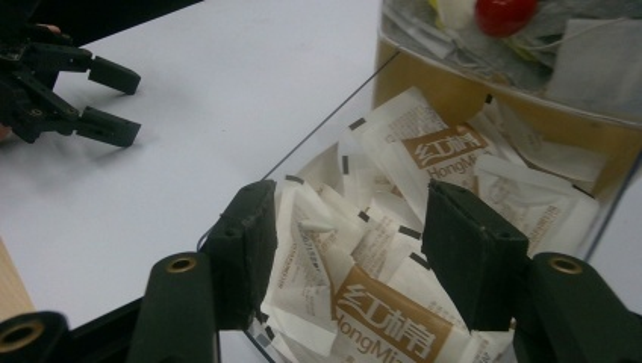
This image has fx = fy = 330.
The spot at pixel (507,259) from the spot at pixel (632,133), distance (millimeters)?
about 125 mm
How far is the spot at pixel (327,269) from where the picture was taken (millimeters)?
about 138 mm
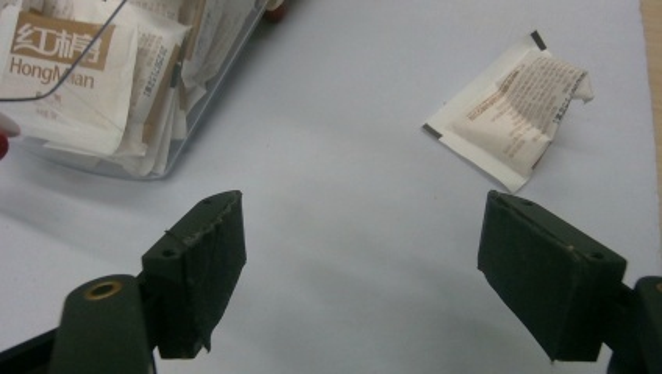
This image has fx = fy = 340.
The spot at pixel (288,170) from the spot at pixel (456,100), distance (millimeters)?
about 87 mm
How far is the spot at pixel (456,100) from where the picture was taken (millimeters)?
about 162 mm
